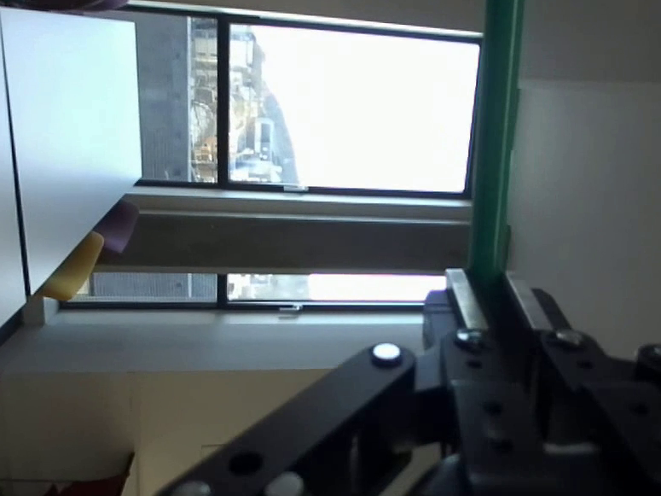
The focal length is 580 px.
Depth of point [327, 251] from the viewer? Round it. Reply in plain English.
Estimated at 3.6 m.
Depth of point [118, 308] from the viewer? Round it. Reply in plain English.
Estimated at 4.1 m.
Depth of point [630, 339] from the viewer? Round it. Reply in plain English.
Estimated at 1.7 m.
